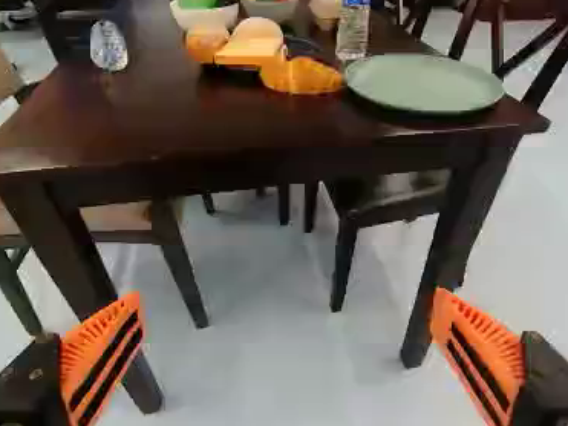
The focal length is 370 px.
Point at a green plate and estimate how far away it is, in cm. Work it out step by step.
Location: (415, 81)
Opposite edges: (346, 78), (503, 89)
Size in pixels = √((503 - 346)² + (89 - 78)²) = 157 px
Real size ≈ 24.6 cm
Distance = focal length × real size / size in pixels = 370 × 24.6 / 157 = 58.0 cm
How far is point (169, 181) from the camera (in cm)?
47.5
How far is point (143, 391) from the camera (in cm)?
81.4
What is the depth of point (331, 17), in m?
0.880
